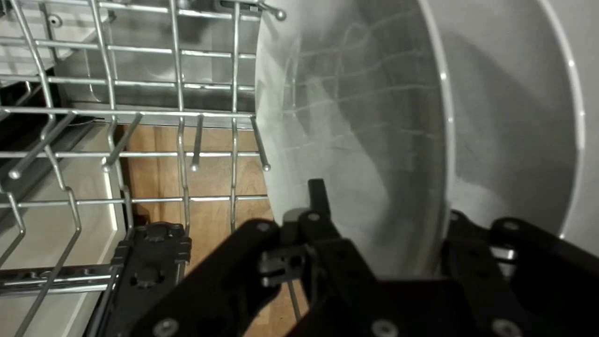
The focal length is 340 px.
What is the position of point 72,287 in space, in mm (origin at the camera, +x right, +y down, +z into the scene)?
(-172, 89, 258)

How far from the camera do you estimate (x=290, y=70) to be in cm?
21.8

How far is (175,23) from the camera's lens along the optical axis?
23.0 centimetres

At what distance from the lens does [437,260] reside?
0.118 meters

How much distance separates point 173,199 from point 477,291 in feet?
0.892

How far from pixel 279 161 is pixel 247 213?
831 mm

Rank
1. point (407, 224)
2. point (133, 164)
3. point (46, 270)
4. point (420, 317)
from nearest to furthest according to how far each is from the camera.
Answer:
point (420, 317), point (407, 224), point (46, 270), point (133, 164)

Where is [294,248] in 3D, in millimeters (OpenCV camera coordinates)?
(-2, 27, 118)

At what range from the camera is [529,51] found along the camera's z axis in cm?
11.8

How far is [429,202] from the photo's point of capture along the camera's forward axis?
4.73 inches

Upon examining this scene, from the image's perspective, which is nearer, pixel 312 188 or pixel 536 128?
pixel 536 128

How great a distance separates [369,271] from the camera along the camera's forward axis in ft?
0.299

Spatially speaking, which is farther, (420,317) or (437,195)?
(437,195)

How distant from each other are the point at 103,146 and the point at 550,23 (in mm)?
762

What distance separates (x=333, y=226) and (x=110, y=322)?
0.614ft

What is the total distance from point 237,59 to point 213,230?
36.16 inches

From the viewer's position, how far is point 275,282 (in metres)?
0.120

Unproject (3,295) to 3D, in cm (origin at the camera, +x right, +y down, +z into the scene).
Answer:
(-21.8, 9.2, 25.1)

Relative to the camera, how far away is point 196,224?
1.078 metres

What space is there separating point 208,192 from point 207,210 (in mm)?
87

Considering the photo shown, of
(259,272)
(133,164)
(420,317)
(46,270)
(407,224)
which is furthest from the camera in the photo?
(133,164)

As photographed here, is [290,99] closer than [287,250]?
No

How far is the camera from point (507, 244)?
0.117 m
